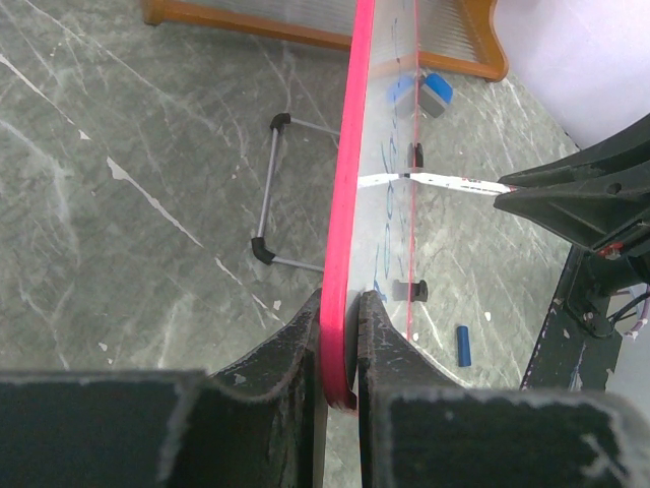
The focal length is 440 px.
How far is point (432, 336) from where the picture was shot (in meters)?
0.428

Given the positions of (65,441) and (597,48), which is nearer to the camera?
(65,441)

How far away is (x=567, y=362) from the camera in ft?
1.631

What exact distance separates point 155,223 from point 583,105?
28.42 inches

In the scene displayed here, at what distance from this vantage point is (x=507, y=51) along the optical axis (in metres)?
0.739

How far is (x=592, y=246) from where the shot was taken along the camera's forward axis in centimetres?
29.9

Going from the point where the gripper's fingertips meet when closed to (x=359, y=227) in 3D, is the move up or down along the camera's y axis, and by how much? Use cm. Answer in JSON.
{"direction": "up", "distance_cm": 2.4}

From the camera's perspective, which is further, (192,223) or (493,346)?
(493,346)

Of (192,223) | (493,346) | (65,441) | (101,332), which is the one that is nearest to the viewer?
(65,441)

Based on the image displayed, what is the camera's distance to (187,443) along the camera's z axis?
39 millimetres

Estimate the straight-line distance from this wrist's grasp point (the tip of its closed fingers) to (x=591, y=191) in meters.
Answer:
0.208

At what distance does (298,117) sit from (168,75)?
0.125 m

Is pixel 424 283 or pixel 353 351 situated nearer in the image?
pixel 353 351

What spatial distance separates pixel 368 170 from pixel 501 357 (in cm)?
38.7

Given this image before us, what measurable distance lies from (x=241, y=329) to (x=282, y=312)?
0.038m

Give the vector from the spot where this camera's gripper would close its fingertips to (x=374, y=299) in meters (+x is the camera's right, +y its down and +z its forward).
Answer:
(0.008, -0.002, -0.015)

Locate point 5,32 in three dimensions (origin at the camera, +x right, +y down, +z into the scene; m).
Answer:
(-0.244, -0.163, 0.358)

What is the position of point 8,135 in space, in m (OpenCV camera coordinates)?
(-0.224, -0.077, 0.331)

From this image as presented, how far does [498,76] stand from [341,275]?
0.627m

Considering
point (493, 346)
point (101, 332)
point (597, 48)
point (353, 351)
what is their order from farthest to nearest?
point (597, 48), point (493, 346), point (101, 332), point (353, 351)

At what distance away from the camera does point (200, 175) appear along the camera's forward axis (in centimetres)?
38.3

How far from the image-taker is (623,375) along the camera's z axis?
0.537m

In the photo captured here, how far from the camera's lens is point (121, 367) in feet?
1.001

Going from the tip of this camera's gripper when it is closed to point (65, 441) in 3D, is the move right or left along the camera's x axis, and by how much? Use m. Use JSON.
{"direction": "left", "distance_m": 0.027}

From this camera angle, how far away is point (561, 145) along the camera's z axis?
0.686 meters

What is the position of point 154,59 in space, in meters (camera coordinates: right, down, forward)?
(-0.151, -0.165, 0.407)

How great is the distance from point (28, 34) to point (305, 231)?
0.268 metres
